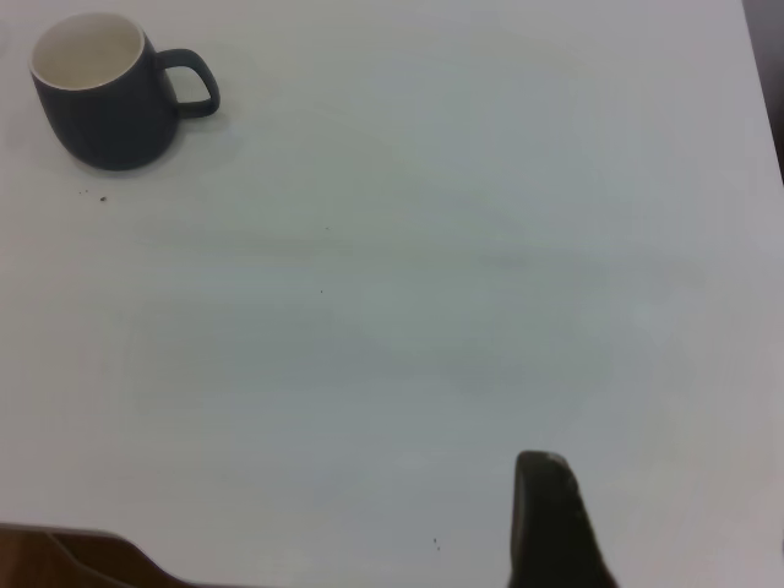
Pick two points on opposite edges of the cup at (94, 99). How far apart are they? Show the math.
True size: about 9.7 cm
Edge pixels: (54, 132), (155, 51)
Size in pixels = sqrt((155 - 54)^2 + (132 - 51)^2) = 129 px
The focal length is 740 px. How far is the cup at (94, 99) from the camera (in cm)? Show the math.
Depth = focal length * true size / size in pixels = 740 * 9.7 / 129 = 55.6 cm
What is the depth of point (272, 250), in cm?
53.6
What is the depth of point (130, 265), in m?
0.532
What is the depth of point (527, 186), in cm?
55.9
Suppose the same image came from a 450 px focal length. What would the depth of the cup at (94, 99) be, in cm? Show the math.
Depth = focal length * true size / size in pixels = 450 * 9.7 / 129 = 33.8 cm
